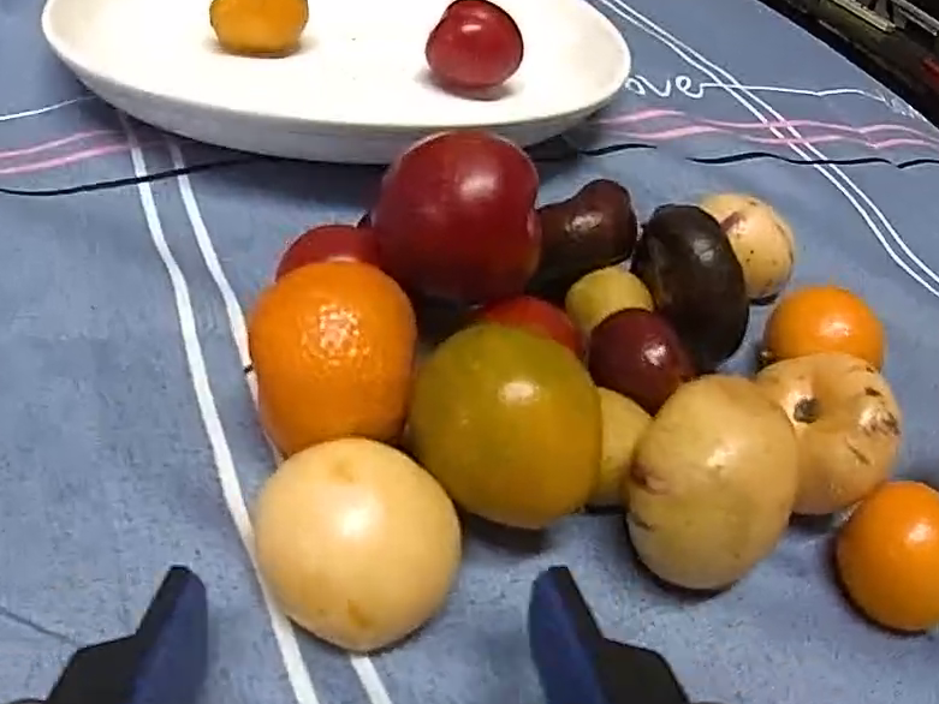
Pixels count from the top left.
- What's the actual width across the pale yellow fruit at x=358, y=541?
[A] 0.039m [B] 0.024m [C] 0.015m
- [A] 0.039m
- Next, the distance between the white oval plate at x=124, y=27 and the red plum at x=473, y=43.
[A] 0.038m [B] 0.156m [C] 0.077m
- [B] 0.156m
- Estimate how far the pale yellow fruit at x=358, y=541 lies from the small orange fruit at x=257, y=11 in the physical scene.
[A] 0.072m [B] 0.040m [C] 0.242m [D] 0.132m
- [C] 0.242m
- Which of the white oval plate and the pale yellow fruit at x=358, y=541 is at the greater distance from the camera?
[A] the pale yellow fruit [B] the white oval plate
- [B] the white oval plate
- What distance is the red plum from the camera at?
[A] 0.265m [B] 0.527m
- [A] 0.265m
